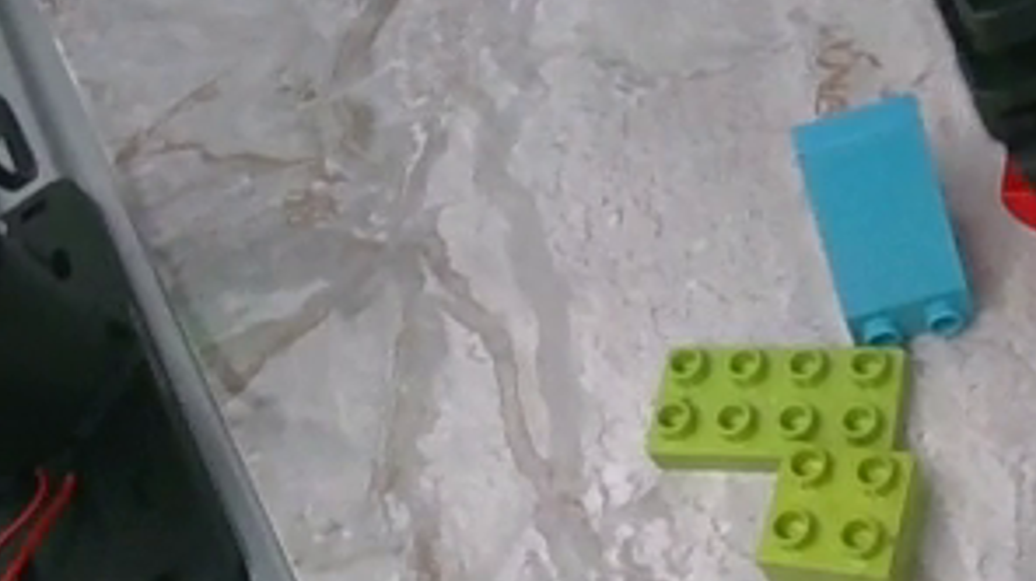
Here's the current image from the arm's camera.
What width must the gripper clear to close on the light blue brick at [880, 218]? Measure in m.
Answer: 0.032 meters
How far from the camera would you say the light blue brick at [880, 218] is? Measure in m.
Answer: Approximately 0.336 meters.
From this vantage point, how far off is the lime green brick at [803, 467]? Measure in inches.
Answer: 12.6 inches, roughly.
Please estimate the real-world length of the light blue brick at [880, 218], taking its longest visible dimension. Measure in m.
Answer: 0.059 meters.
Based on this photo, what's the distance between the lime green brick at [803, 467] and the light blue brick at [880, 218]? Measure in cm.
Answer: Approximately 6.5 centimeters.
